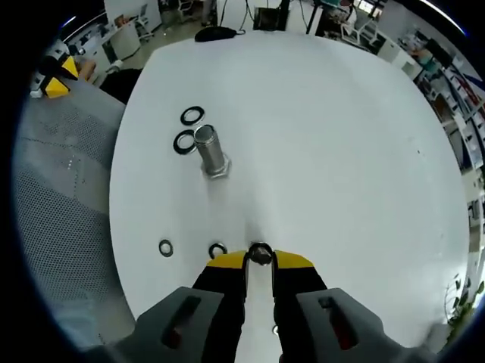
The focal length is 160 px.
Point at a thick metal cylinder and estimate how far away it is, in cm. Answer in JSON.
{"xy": [206, 139], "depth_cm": 11.3}
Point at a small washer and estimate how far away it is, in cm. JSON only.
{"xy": [198, 109], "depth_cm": 20.4}
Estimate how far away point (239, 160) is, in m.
0.182
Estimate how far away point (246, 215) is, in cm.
16.3
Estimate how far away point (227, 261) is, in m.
0.089
